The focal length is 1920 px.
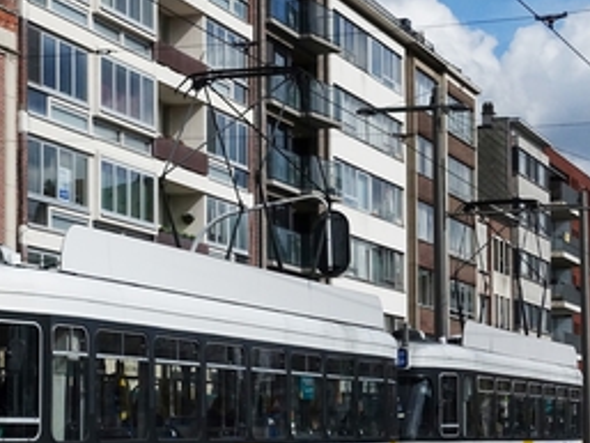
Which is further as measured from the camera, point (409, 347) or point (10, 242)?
point (10, 242)

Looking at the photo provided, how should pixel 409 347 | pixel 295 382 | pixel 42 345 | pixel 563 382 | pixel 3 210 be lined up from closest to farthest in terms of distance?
pixel 42 345 → pixel 295 382 → pixel 409 347 → pixel 563 382 → pixel 3 210

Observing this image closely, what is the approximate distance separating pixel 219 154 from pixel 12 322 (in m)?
41.7

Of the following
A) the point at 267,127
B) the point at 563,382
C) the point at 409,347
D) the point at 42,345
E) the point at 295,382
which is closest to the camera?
the point at 42,345

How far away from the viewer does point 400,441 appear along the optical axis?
2634 cm

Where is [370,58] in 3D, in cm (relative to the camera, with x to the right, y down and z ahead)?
(279, -601, 7141)

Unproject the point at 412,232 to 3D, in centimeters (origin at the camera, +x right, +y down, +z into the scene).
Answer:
(452, 45, 7444)

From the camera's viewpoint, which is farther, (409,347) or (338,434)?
(409,347)

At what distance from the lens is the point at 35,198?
45.7 metres

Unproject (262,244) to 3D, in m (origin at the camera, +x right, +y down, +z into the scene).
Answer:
(-0.99, 0.71, 59.19)

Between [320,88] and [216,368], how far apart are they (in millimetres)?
47100

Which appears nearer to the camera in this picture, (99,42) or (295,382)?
(295,382)

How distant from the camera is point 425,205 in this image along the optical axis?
252ft

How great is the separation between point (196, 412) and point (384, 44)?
5647 cm

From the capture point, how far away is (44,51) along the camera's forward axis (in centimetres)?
4612

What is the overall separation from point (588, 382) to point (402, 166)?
27.2 m

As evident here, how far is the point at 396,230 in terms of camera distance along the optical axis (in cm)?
7229

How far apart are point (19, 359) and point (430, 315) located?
203 feet

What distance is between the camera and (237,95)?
58252 mm

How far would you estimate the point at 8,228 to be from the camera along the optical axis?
44.4m

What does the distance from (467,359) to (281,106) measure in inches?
1349

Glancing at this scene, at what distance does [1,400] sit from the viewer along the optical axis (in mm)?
14522

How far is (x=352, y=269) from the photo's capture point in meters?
66.3
